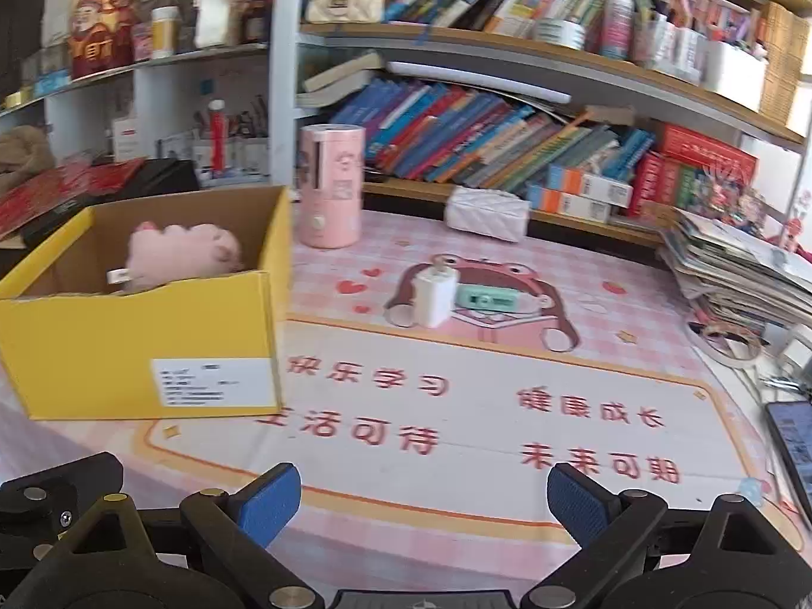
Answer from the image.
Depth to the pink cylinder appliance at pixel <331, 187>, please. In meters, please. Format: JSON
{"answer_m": 0.524}
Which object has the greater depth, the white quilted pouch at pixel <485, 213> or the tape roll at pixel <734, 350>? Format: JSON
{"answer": "white quilted pouch"}
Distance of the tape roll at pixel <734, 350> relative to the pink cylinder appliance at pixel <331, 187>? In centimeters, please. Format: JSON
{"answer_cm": 55.7}
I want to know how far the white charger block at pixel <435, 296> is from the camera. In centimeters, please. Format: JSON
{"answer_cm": 41.8}
